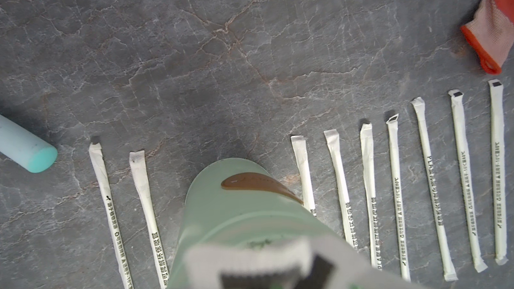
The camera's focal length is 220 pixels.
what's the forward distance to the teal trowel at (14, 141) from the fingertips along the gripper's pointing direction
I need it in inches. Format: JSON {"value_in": 4.0}
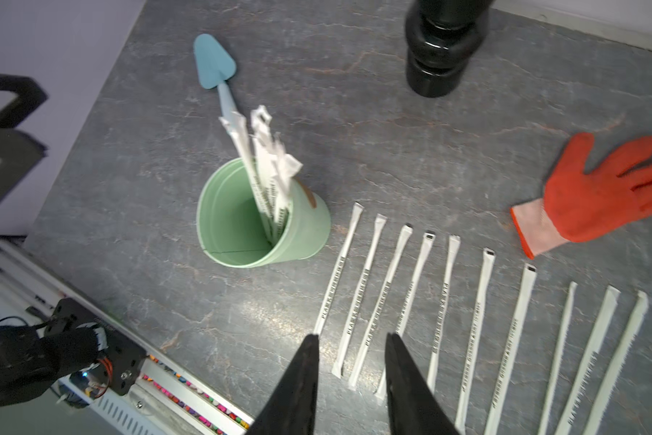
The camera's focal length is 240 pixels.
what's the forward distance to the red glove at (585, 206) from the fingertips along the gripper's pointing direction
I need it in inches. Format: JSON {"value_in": 9.2}
